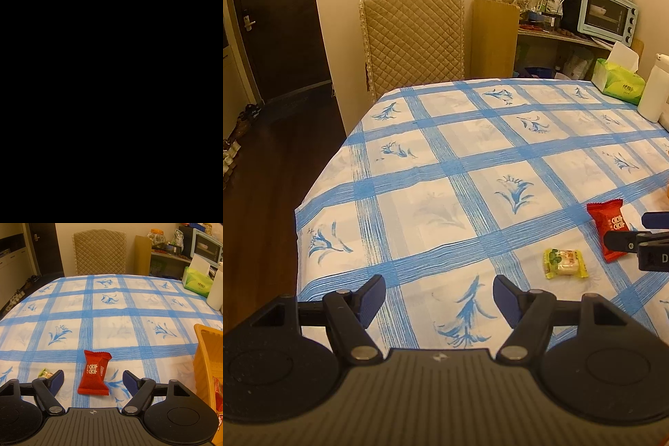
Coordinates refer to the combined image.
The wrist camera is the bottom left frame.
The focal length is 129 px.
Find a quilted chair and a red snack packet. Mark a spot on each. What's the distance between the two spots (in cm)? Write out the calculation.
Quilted chair: at (99, 252), depth ≈ 85.5 cm
Red snack packet: at (94, 373), depth ≈ 17.3 cm
Difference across the image ≈ 76.8 cm
Depth difference = 85.5 - 17.3 = 68.2 cm
Total distance = √(difference across the image² + depth difference²) = √(76.8² + 68.2²) = 102.7 cm
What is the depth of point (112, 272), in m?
0.970
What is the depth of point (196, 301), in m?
0.327
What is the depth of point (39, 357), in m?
0.230
